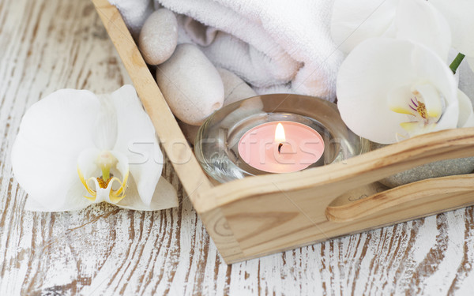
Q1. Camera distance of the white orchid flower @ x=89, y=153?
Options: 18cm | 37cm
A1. 37cm

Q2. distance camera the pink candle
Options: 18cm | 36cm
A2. 36cm

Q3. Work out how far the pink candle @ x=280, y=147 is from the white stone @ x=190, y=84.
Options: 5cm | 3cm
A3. 5cm

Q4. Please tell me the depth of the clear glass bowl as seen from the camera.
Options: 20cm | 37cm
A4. 37cm

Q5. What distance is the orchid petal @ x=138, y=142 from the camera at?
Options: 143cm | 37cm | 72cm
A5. 37cm

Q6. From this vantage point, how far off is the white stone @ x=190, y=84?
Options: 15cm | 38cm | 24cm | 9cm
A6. 38cm

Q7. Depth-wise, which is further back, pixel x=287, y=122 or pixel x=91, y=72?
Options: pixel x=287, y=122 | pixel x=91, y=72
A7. pixel x=91, y=72

